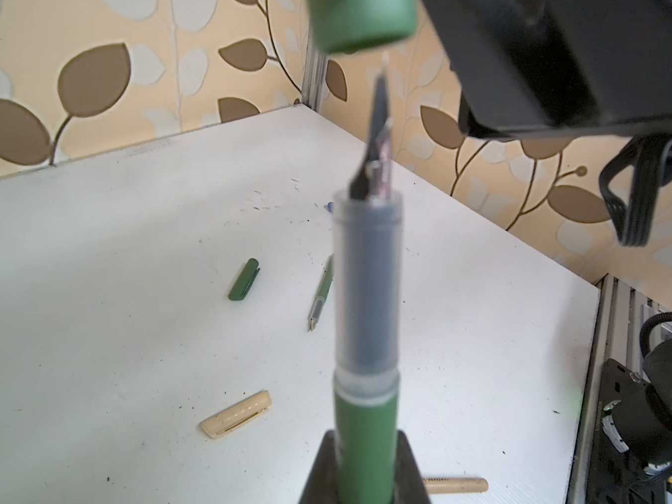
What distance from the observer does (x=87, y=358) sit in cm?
32.1

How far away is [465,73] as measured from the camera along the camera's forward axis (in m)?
0.073

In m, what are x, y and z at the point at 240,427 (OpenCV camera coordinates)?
(-0.082, 0.145, 0.299)

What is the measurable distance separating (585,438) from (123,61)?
0.753m

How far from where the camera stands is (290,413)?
1.029ft

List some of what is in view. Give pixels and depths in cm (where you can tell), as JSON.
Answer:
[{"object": "tan cap", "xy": [235, 421], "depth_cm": 29.6}, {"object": "dark green pen cap", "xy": [361, 3]}]

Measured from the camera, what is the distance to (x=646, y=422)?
0.302 meters

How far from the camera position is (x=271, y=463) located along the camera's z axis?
284 millimetres

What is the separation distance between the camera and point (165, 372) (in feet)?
1.058

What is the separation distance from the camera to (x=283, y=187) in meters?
0.554

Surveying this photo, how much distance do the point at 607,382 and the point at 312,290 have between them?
1.272 feet

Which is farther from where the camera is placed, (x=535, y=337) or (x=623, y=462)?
(x=535, y=337)

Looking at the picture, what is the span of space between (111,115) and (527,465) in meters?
0.695

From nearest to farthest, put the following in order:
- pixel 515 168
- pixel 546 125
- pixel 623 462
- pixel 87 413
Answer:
pixel 546 125 < pixel 87 413 < pixel 623 462 < pixel 515 168

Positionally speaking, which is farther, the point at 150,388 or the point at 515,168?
the point at 515,168

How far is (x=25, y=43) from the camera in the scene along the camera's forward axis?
43.4cm

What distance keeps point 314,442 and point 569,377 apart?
33.0 cm

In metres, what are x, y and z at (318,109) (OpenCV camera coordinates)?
(-0.039, -0.329, 0.844)
